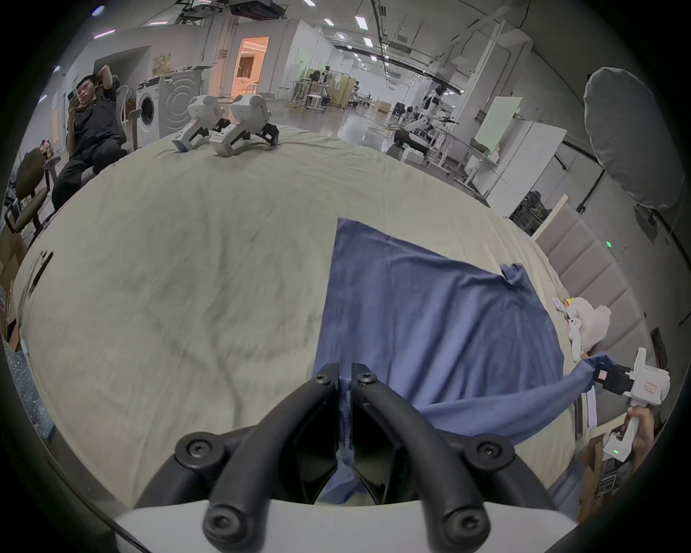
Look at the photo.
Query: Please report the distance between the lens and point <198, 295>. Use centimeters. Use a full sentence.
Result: Point <198, 295> lies at roughly 19.7 centimeters from the camera.
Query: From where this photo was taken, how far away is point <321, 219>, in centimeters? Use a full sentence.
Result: The range from the camera to point <321, 219> is 34.9 centimeters.
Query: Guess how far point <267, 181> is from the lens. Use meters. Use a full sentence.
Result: The camera is separated from point <267, 181> by 0.388 meters.
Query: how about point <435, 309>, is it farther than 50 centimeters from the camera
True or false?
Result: false
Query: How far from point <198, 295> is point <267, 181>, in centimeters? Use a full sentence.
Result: The distance separating point <267, 181> and point <198, 295> is roughly 29.7 centimeters.
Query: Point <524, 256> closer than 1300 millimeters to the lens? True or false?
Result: true
